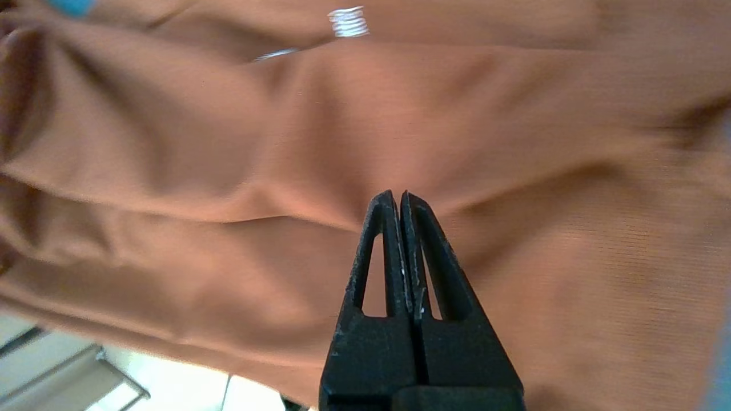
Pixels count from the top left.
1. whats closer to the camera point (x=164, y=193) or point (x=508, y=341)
point (x=508, y=341)
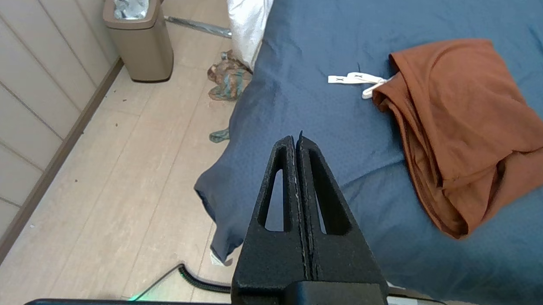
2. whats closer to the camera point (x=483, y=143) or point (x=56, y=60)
point (x=483, y=143)
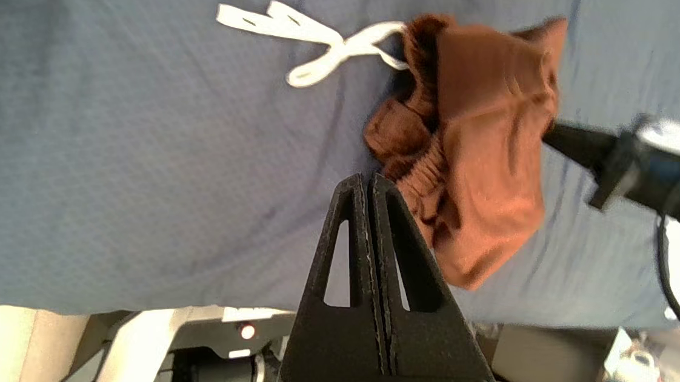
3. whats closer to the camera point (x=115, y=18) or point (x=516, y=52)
point (x=115, y=18)
